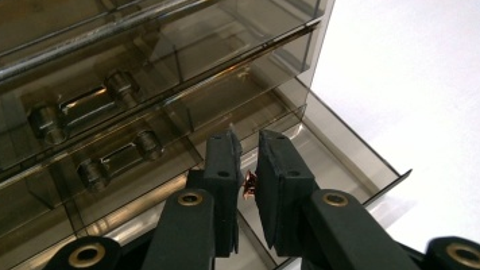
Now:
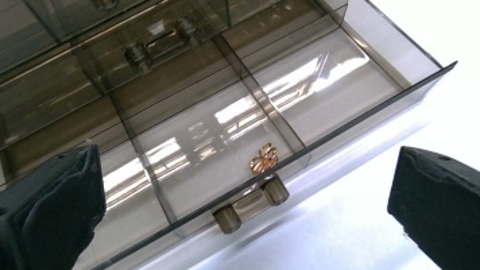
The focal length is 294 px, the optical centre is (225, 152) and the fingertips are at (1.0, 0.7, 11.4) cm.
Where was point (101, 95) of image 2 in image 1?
[50, 209]
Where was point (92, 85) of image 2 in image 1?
[40, 202]
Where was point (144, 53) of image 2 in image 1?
[100, 172]
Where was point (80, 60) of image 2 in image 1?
[26, 182]
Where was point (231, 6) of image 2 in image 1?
[193, 116]
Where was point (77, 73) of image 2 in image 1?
[23, 194]
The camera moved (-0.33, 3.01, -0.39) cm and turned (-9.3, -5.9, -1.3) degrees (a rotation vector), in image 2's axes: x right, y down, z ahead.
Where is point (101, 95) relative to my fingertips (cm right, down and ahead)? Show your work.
Match in image 1: (50, 209)
Lens distortion: small
Corrected for the turn = (50, 209) rotated by (9.3, 5.9, 1.3) degrees = (91, 155)
Disparity in y = 155 - 95 = 60 px
Pixels from centre = 155 - 152 = 3 px
Depth = (focal length * move down - pixels from centre * move ahead) / disparity = (294 * 3.01 - 3 * (-0.39)) / 60 = (884.94 - (-1.17)) / 60 = 886.11 / 60 = 14.8 cm
Right of the camera = (x - centre x) * depth / focal length = (101 - 225) * 14.8 / 294 = -6.2 cm
Down from the camera = (y - centre y) * depth / focal length = (95 - 152) * 14.8 / 294 = -2.9 cm
From the fingertips = (right, down, depth) - fingertips = (-6.2, -2.9, 14.8) - (1.0, 0.7, 11.4) = (-7.2, -3.6, 3.4) cm
Would closing now pinch that exact spot? no
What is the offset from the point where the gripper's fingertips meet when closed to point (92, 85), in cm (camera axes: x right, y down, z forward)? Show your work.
Match in image 1: (40, 202)
Lens distortion: small
Corrected for the turn = (40, 202) rotated by (9.3, 5.9, 1.3) degrees = (81, 149)
Disparity in y = 149 - 85 = 64 px
Pixels from centre = 149 - 152 = -3 px
Depth = (focal length * move down - pixels from centre * move ahead) / disparity = (294 * 3.01 - (-3) * (-0.39)) / 64 = (884.94 - 1.17) / 64 = 883.77 / 64 = 13.8 cm
Right of the camera = (x - centre x) * depth / focal length = (92 - 225) * 13.8 / 294 = -6.2 cm
Down from the camera = (y - centre y) * depth / focal length = (85 - 152) * 13.8 / 294 = -3.1 cm
From the fingertips = (right, down, depth) - fingertips = (-6.2, -3.1, 13.8) - (1.0, 0.7, 11.4) = (-7.2, -3.8, 2.4) cm
Would closing now pinch that exact spot? no
